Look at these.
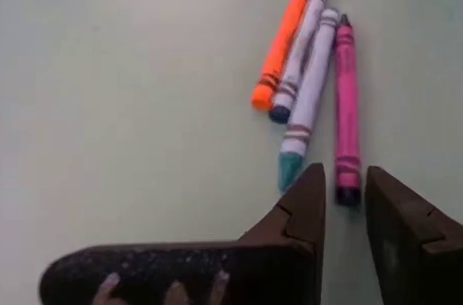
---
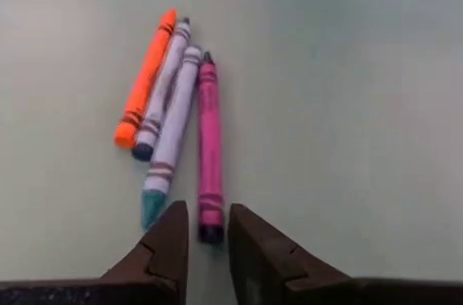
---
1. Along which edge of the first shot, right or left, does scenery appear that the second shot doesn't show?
left
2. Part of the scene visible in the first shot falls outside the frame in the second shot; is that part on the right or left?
left
